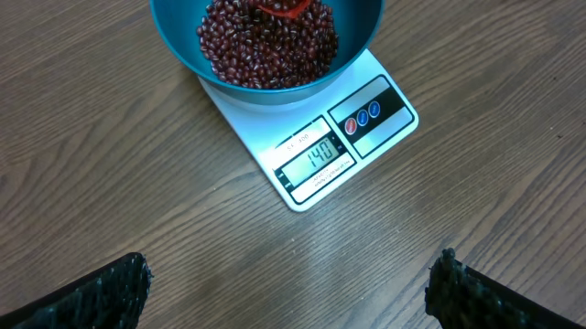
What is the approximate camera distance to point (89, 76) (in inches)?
11.88

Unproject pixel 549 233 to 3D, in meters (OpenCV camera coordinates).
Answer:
(0.243, 0.064, 0.280)

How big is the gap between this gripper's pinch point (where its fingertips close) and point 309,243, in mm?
182

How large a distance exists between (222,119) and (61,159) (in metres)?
0.159

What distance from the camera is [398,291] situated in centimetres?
26.7

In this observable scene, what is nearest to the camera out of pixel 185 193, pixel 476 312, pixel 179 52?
pixel 476 312

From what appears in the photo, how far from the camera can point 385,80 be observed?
0.286 m

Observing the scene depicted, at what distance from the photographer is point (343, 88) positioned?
28.1 centimetres

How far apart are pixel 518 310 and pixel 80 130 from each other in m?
0.351

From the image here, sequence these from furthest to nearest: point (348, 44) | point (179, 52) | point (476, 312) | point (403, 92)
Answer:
point (403, 92)
point (348, 44)
point (179, 52)
point (476, 312)

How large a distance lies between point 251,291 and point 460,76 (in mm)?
301

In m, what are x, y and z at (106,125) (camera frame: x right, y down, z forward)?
(-0.186, -0.040, 0.291)

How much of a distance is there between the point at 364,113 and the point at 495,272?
0.191 m

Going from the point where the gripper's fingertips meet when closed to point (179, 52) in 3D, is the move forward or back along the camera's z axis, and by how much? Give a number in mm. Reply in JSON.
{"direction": "forward", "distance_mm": 110}

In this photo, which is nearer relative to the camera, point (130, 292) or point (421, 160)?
point (130, 292)

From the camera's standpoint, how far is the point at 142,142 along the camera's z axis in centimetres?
28.9

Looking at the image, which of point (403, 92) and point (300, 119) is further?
point (403, 92)

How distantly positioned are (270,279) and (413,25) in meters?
0.303

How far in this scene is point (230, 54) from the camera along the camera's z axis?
9.88 inches

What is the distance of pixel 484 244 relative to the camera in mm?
277

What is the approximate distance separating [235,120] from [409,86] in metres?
0.181

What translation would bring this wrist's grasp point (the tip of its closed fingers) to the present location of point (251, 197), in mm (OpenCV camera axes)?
(-40, -4, 185)

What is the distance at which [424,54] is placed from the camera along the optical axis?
1.036 ft

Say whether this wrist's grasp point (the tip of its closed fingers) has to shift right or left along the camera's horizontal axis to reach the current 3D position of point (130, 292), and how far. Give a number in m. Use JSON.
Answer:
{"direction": "left", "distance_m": 0.046}

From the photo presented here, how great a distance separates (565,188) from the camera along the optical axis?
0.289 m

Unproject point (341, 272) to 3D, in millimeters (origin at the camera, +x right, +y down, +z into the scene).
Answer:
(43, 97, 269)

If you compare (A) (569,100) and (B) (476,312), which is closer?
(B) (476,312)
